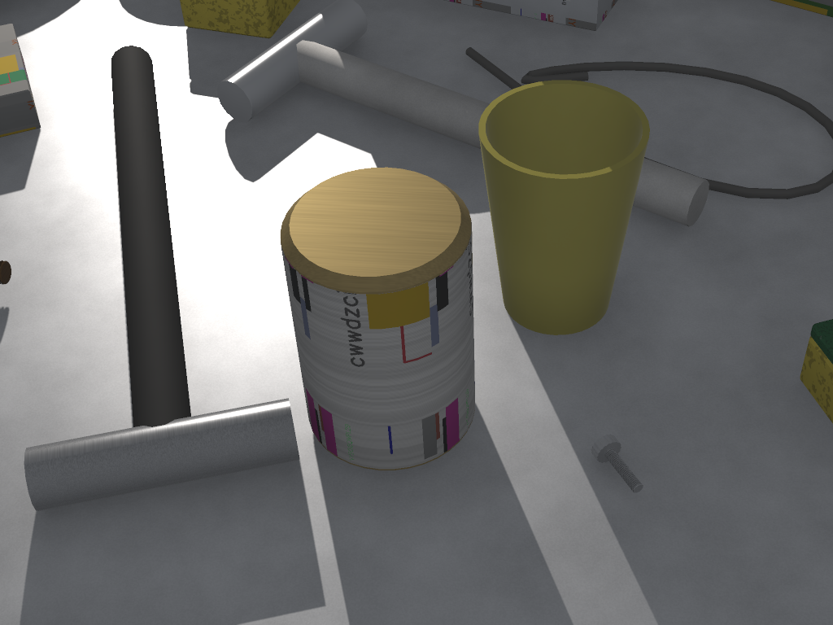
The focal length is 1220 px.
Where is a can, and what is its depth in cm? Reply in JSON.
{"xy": [383, 315], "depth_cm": 45.2}
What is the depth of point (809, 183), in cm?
64.8
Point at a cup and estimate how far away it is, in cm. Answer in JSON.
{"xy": [560, 213], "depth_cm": 51.3}
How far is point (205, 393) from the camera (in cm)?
55.7
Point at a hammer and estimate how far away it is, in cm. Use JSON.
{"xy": [153, 347], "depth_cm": 54.4}
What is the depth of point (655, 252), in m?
0.613
